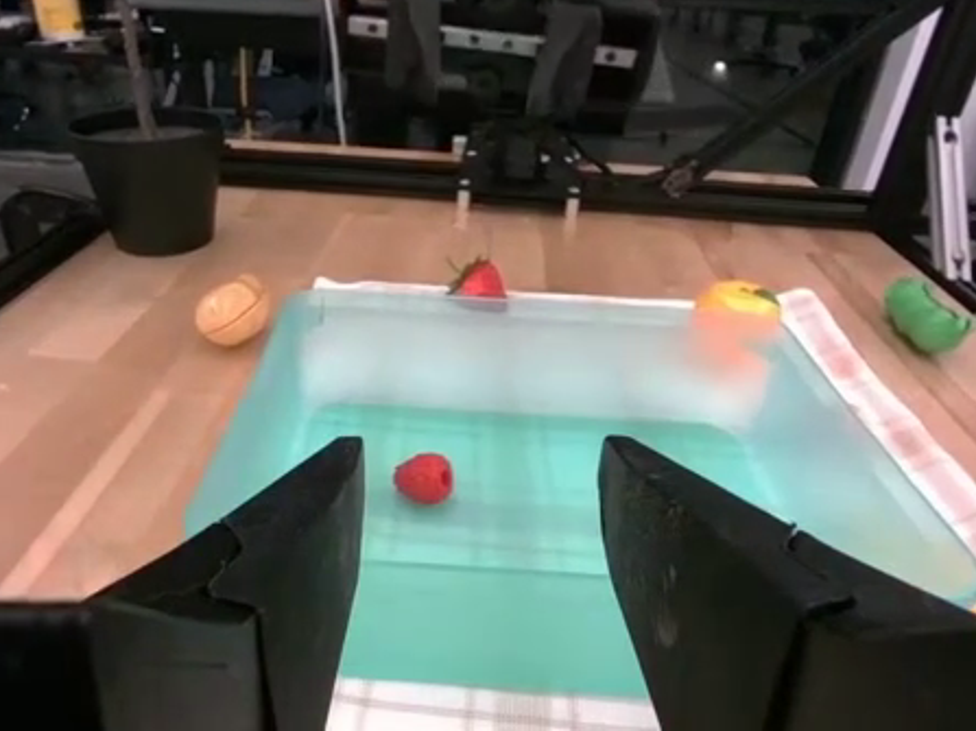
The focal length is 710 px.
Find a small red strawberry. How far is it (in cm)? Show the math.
Position in the image: (424, 472)
Opposite edges: (394, 478), (453, 478)
Size in the image = 453 - 394 = 59 px
Actual size ~ 2.7 cm
Depth = focal length * actual size / size in the image = 710 * 2.7 / 59 = 32.5 cm
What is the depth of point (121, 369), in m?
0.429
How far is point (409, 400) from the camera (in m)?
0.398
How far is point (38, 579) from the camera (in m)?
0.289
